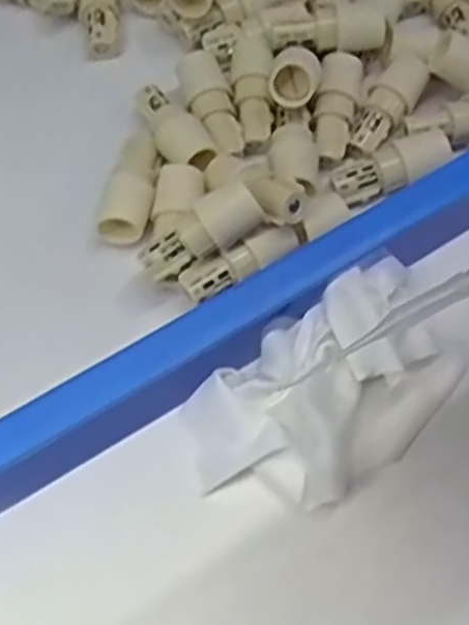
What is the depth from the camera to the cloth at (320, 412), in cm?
29.4
